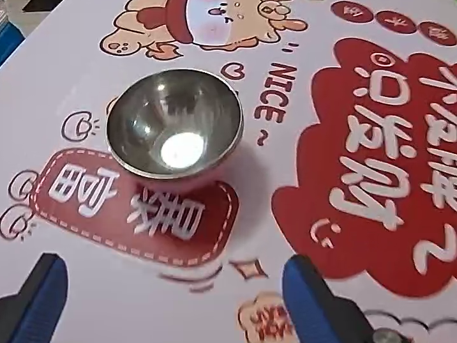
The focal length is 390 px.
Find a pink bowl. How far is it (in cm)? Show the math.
Position in the image: (175, 126)
Endpoints: (106, 125), (243, 125)
Apparent size = 243 − 106 = 137 px
Physical size ≈ 12.1 cm
Depth = focal length × physical size ÷ apparent size = 390 × 12.1 ÷ 137 = 34.4 cm
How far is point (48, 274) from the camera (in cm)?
10.2
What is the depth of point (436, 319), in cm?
25.6
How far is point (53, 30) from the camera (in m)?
0.570
